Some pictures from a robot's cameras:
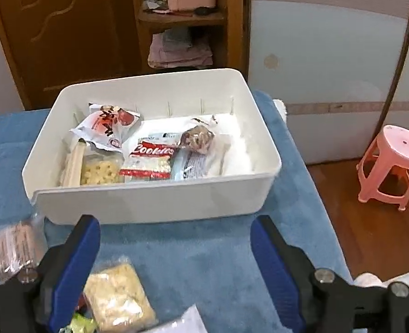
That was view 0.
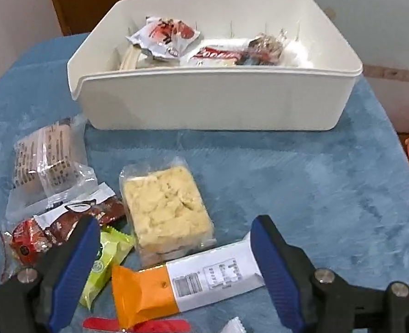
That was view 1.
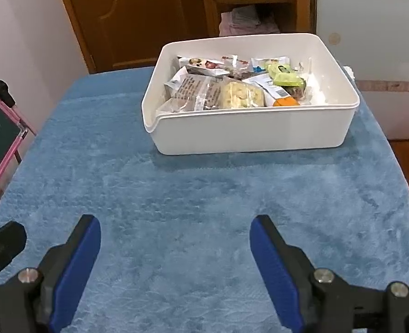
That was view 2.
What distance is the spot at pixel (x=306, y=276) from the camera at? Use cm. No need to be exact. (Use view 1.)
8

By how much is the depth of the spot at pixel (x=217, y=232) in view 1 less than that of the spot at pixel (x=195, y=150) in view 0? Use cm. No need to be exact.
15

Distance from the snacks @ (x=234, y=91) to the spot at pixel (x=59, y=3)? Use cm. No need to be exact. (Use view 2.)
154

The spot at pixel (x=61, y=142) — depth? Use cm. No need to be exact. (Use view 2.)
49

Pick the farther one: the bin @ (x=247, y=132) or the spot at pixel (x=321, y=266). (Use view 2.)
bin @ (x=247, y=132)

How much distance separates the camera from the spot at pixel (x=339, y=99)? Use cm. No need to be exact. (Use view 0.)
108

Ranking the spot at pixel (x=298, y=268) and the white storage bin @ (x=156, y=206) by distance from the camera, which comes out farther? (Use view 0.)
white storage bin @ (x=156, y=206)

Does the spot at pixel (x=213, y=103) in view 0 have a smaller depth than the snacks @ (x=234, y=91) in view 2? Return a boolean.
false

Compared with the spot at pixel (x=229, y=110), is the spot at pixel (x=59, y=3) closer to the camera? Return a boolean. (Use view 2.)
false

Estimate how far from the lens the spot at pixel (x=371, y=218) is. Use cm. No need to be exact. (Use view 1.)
23

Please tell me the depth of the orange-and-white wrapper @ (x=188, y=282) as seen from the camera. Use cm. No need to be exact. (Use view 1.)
19

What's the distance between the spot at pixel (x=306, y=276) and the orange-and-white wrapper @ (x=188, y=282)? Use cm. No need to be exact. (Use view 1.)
13

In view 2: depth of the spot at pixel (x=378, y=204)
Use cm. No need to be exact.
32

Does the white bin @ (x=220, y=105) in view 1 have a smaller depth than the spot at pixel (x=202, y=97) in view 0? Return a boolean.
true

